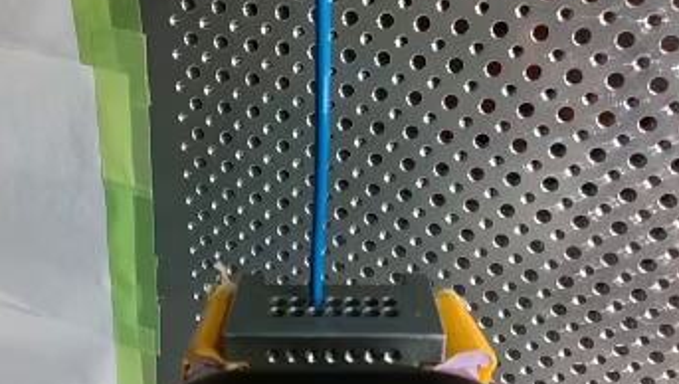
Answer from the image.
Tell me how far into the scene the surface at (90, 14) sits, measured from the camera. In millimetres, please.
382 millimetres
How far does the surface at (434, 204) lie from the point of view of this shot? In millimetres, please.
366 millimetres
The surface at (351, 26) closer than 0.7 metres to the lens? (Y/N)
Y
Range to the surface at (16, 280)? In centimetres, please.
52.0 centimetres
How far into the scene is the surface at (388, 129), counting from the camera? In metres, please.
0.354 metres
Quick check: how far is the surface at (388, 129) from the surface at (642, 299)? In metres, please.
0.178 metres
